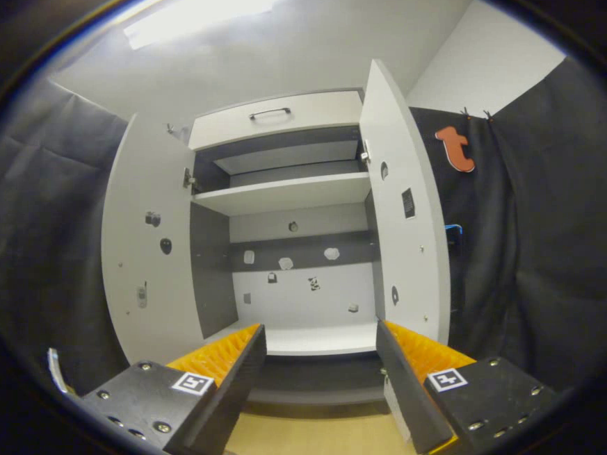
| nearest pick (pixel (494, 166), pixel (216, 369)) | pixel (216, 369) |
| nearest pick (pixel (493, 314), pixel (367, 161)) | pixel (367, 161) |
| nearest pick (pixel (347, 226), pixel (256, 90)) | pixel (347, 226) |
| pixel (216, 369) / pixel (367, 161) distance | 0.51 m |
| pixel (146, 215) depth value | 0.35 m |
